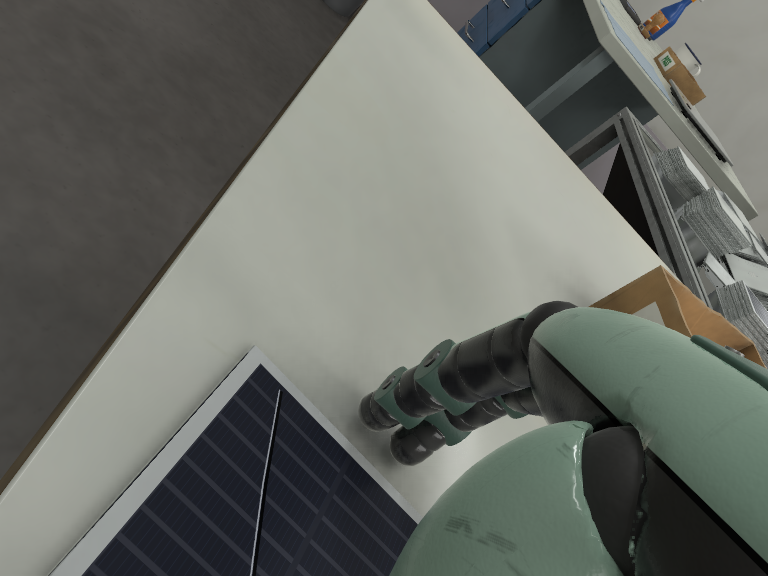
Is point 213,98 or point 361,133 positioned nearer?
point 361,133

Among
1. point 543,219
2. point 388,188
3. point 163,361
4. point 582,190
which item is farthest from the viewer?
point 582,190

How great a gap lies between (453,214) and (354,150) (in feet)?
0.211

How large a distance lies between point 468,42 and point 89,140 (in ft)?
4.515

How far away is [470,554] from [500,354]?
0.057 metres

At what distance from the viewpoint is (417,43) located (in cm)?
41.2

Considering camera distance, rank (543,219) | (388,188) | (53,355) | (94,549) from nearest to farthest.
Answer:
1. (94,549)
2. (388,188)
3. (543,219)
4. (53,355)

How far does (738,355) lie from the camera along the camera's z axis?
0.281ft

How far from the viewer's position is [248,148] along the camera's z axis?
1597 millimetres

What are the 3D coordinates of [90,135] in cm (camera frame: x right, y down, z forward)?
(-57.3, -29.8, 124.9)

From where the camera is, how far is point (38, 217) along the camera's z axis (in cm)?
107.1

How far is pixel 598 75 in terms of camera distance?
2.012 metres

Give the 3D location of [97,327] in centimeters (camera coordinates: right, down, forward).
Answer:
(-46.7, 6.4, 104.1)

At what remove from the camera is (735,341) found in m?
0.407

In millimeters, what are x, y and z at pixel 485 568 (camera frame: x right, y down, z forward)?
(12, 32, 74)

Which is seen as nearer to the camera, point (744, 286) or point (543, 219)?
point (543, 219)

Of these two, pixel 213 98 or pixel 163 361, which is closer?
pixel 163 361

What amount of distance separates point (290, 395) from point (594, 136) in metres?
1.147

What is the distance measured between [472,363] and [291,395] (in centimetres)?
5.7

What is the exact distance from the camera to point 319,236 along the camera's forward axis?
0.732ft

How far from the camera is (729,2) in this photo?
8.318 ft

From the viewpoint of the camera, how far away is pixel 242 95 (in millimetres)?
1704

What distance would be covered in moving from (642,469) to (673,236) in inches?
34.41
